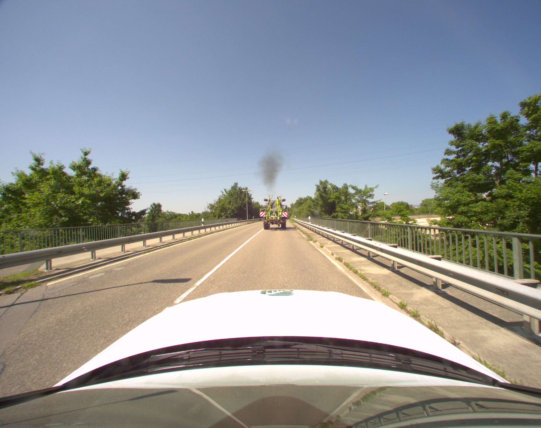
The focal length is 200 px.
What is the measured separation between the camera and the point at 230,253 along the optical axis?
8.25 meters

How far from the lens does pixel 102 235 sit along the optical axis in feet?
45.7

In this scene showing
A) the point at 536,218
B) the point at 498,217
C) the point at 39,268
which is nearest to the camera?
the point at 39,268

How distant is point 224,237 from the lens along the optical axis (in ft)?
46.1

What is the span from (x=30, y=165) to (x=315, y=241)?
20.3 meters

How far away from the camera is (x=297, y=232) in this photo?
56.1 feet

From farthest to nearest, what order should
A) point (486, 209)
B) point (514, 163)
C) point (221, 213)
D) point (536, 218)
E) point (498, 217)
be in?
point (221, 213) → point (486, 209) → point (514, 163) → point (498, 217) → point (536, 218)

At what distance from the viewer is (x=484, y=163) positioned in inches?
660

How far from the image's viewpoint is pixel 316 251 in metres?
8.14

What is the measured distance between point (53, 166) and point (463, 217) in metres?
29.0

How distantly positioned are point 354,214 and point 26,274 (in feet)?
72.5

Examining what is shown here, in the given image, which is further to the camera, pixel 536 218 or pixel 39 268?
pixel 536 218

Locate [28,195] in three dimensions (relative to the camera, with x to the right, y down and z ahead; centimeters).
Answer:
(-1479, -102, 1219)

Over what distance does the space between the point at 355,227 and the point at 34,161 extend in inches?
882

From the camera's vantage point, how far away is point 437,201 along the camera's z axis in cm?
1789

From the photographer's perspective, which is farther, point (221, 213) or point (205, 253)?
point (221, 213)

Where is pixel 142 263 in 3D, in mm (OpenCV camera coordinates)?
(-4485, 1710, 6907)

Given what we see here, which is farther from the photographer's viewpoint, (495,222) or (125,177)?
(125,177)

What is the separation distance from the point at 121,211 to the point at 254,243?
471 inches

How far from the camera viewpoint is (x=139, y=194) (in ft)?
57.3

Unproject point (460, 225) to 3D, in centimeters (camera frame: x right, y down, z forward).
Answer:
(1496, 100, 1622)

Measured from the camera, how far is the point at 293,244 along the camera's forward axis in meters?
10.2

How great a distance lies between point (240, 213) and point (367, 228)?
47637mm
